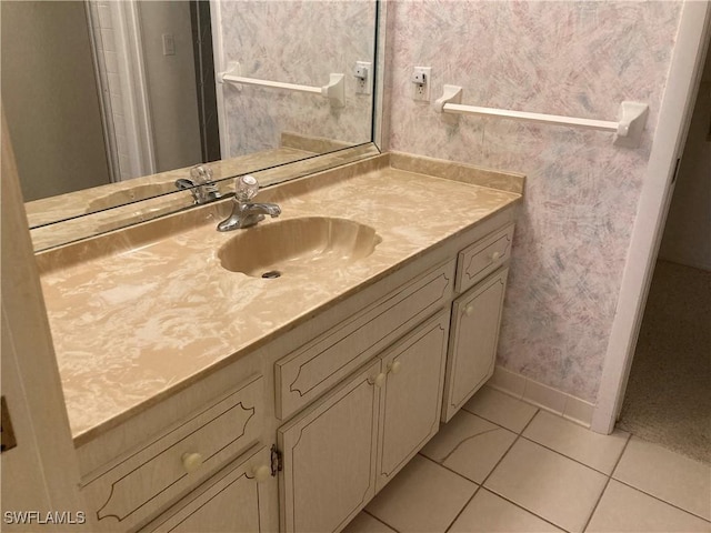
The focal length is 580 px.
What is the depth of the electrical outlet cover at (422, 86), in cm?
202.3
